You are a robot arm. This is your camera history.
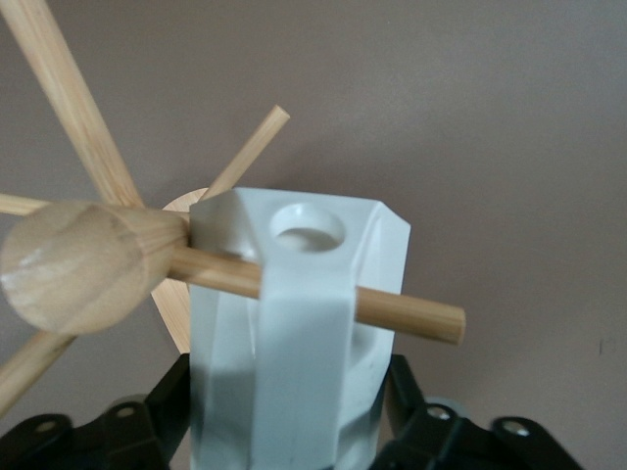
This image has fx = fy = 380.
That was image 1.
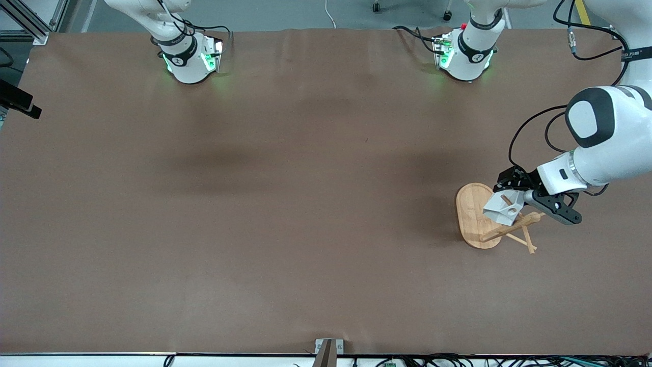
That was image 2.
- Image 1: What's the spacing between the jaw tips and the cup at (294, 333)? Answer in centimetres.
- 7.9cm
